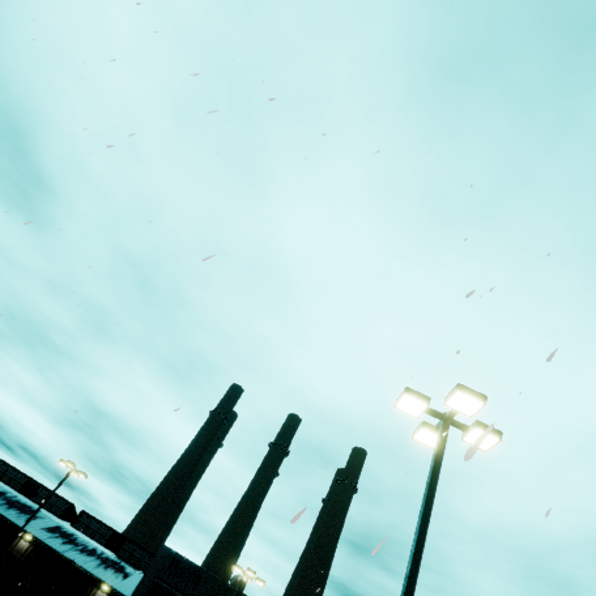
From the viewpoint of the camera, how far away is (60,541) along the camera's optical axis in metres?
34.7

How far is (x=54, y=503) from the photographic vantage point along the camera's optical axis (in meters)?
42.8

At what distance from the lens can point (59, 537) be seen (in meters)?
35.4

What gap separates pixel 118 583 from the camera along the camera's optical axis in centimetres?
3289

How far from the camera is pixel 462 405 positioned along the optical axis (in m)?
9.86

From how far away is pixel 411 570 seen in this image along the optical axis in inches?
300

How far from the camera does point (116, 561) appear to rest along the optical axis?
37.5m

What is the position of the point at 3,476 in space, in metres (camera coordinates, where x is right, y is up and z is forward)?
(-34.20, -20.94, 43.53)

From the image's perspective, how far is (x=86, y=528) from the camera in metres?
41.8

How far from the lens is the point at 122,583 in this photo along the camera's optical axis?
33338 mm
